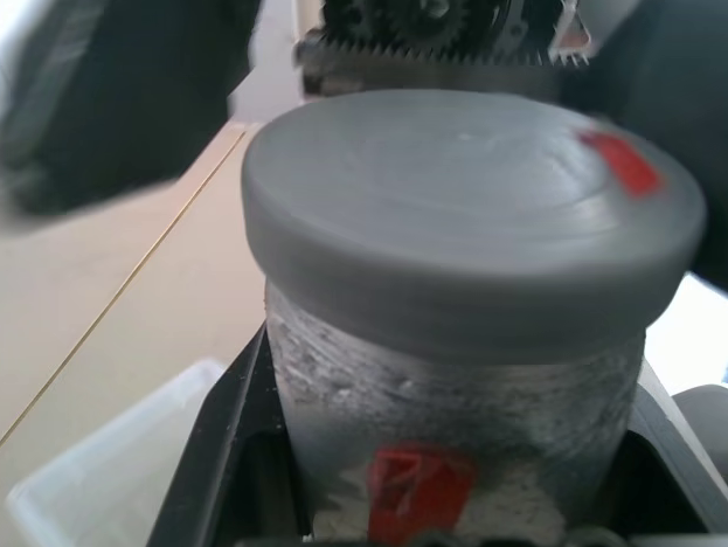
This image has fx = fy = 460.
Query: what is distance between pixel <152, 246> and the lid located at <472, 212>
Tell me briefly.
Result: approx 426 mm
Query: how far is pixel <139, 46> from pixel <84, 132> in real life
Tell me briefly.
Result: Around 19 mm.
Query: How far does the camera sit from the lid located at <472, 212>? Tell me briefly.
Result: The lid located at <472, 212> sits about 56 mm away.
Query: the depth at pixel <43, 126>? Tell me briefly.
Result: I'd say 56 mm.
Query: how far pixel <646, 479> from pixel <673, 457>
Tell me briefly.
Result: About 5 mm apart.
